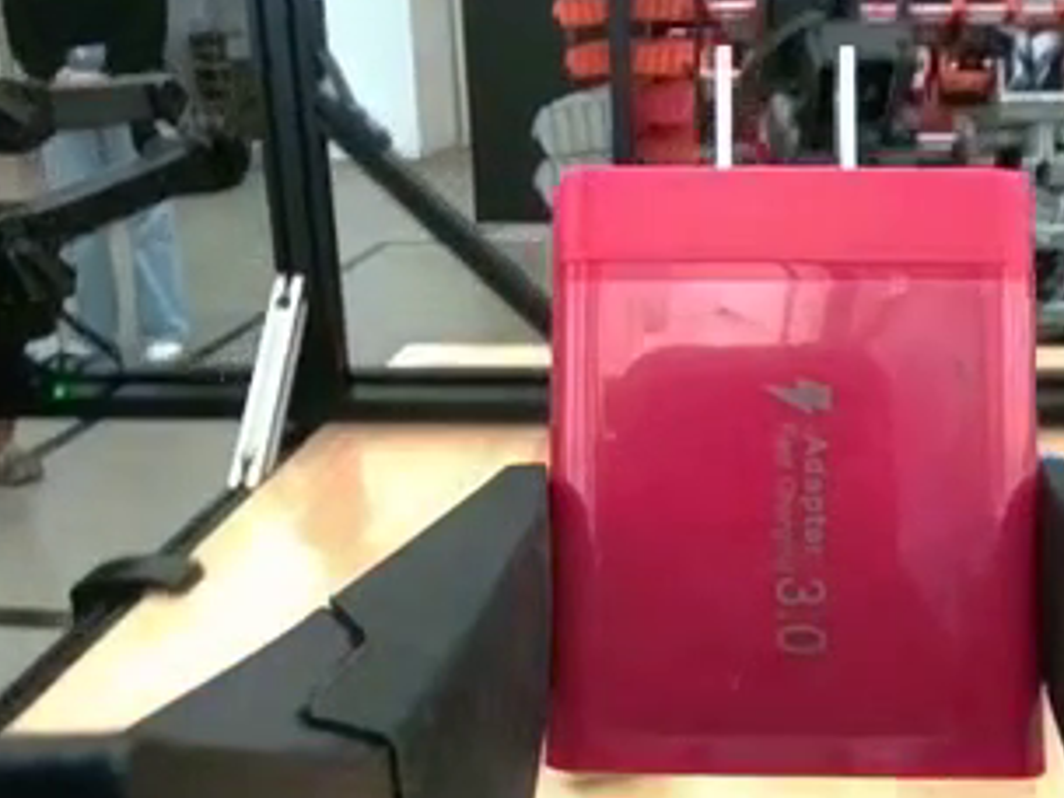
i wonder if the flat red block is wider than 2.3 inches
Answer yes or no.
no
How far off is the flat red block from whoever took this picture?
3.8 inches
